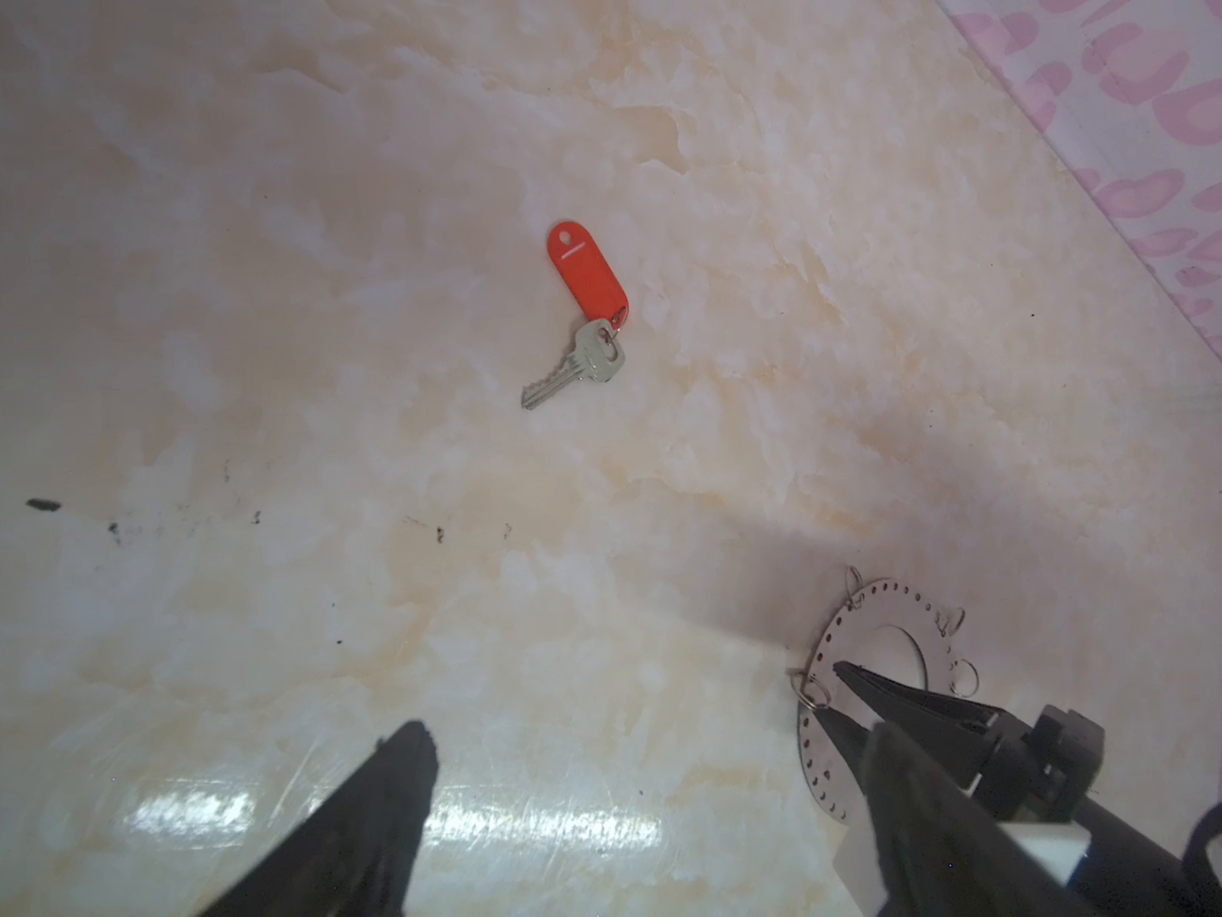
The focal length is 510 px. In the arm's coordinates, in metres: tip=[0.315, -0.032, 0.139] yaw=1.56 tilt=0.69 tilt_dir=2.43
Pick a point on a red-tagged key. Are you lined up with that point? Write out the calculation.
Red-tagged key: pixel (573, 250)
Spot straight below the gripper: (484, 606)
Error right in the image ~ 0.036 m
Error up in the image ~ 0.142 m
Image right, in the arm's axes = (cos(yaw), sin(yaw)) = (cos(1.56), sin(1.56)) = (0.011, 1.000)
Image up, in the arm's axes = (-sin(yaw), cos(yaw)) = (-1.000, 0.011)
Move = error right * image right + error up * image up = 0.036 * (0.011, 1.000) + 0.142 * (-1.000, 0.011) = (-0.142, 0.038) m
Goal = tip + move = (0.315, -0.032) + (-0.142, 0.038) = (0.173, 0.006) m
Length of the move = sqrt((-0.142)**2 + 0.038**2) = 0.147 m
Lined up (within 0.02 m)? 0.147 >= 0.02, so no
